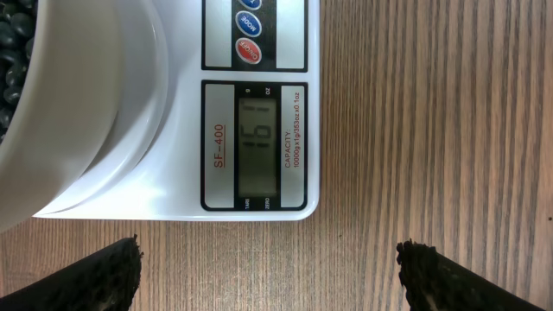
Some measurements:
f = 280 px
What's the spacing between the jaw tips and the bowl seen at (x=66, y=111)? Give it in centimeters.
About 7.7 centimeters.
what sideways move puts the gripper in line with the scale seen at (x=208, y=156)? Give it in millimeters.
Probably 35 millimeters left.
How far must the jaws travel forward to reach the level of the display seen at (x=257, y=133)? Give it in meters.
Around 0.067 meters forward.
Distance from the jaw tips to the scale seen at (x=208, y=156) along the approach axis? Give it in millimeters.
60 millimeters forward.
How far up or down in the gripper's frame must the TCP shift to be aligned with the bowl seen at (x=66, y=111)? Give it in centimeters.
It's 4.9 centimeters up in the gripper's frame.
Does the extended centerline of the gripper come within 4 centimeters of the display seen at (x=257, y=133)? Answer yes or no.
Yes
